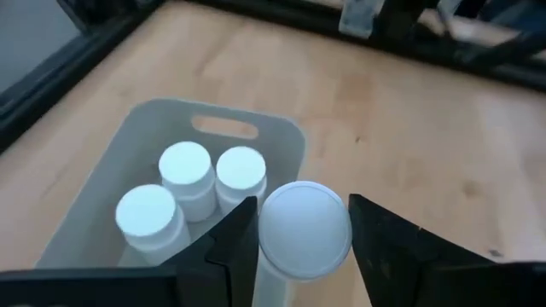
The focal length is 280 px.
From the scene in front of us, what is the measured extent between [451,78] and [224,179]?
1.321ft

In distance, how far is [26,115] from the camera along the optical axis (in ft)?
0.96

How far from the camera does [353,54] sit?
431 mm

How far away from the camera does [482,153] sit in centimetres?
33.5

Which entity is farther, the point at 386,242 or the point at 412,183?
the point at 412,183

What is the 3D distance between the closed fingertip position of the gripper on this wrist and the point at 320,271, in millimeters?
27

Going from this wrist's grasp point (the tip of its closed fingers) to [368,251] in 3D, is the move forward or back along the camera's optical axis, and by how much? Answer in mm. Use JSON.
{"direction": "back", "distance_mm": 25}

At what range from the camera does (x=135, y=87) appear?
0.34 metres

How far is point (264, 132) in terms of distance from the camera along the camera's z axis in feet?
0.78

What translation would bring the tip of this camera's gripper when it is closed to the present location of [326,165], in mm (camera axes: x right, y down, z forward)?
(46, -10, 193)

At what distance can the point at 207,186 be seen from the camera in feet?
0.68

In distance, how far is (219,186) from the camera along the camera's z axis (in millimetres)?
205

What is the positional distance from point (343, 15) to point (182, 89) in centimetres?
29.2

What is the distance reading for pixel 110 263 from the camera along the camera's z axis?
0.704 ft

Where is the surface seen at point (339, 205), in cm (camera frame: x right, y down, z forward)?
(2.4, 1.8, 10.1)

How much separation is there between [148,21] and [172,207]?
14.99 inches

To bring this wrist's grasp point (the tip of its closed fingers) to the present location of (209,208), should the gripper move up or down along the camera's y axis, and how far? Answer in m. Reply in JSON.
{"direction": "down", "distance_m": 0.025}

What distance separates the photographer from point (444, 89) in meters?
0.40

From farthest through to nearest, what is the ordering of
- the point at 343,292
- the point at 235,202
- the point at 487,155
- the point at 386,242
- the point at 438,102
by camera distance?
1. the point at 438,102
2. the point at 487,155
3. the point at 343,292
4. the point at 235,202
5. the point at 386,242

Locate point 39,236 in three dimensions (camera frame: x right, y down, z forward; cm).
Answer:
(-20.0, 6.8, 23.1)

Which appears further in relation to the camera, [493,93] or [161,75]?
[493,93]

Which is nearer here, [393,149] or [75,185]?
[75,185]

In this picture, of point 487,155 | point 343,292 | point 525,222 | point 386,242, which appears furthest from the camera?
point 487,155

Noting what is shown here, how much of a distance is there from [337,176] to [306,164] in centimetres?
3.5

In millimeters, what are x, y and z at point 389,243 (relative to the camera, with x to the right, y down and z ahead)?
(30, 23, 72)

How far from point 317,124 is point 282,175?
0.10 metres

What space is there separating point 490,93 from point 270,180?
1.219 ft
